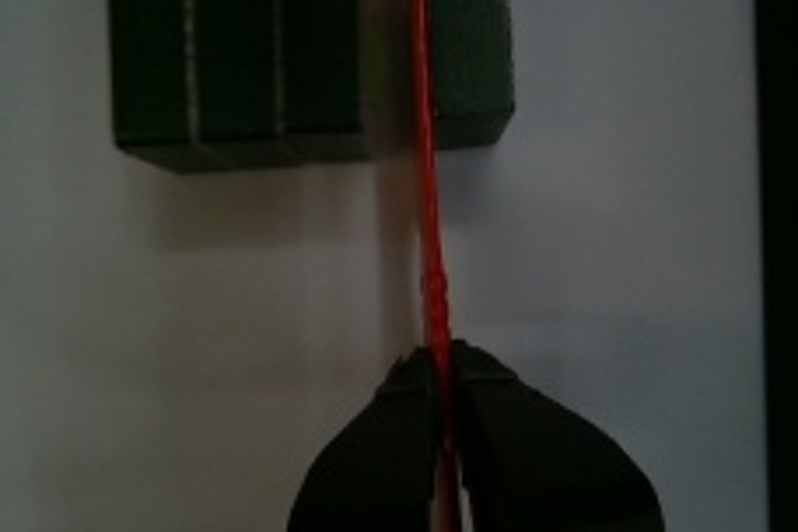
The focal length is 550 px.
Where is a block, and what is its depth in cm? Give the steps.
Location: (232, 54)
Opposite edges: (197, 47), (271, 47)
Size in the image = 271 − 197 = 74 px
Physical size ≈ 1.5 cm
Distance = focal length × physical size ÷ size in the image = 550 × 1.5 ÷ 74 = 11.1 cm
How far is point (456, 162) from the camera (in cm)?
14.5
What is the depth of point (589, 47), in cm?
14.5
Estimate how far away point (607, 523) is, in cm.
7.2
